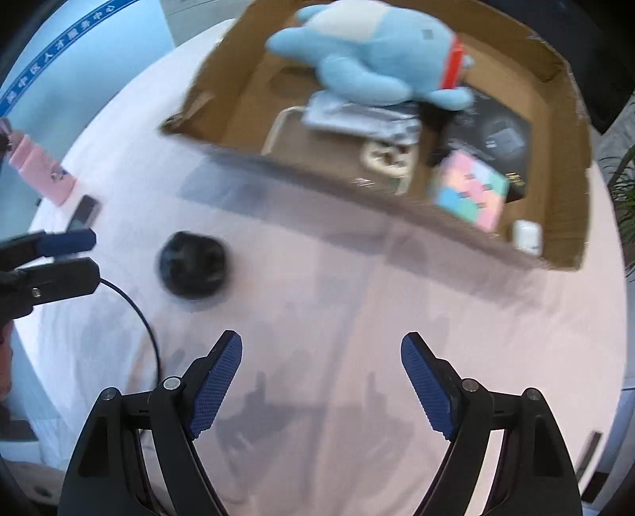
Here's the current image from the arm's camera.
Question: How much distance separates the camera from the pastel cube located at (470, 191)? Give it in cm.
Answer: Approximately 17.4 cm.

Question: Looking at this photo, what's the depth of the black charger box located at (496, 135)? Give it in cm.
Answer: Approximately 17.0 cm.

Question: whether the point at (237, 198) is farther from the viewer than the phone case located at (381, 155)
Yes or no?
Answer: Yes.

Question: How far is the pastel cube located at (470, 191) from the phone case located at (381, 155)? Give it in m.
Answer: Approximately 0.095 m.

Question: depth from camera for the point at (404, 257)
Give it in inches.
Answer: Approximately 9.9 in.

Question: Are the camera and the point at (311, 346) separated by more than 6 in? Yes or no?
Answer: Yes.

